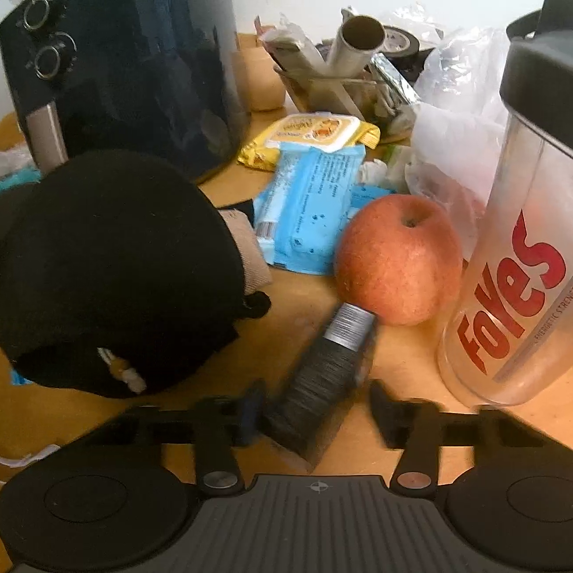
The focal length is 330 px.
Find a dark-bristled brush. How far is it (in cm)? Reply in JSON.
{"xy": [323, 379], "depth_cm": 12.1}
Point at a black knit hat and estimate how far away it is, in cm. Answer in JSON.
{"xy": [102, 265], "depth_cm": 11.8}
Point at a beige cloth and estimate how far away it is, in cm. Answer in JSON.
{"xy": [248, 256], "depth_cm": 18.1}
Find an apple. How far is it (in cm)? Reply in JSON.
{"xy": [398, 260], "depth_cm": 16.0}
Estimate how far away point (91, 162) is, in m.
0.12
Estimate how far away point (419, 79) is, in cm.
22.0
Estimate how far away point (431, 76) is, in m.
0.21
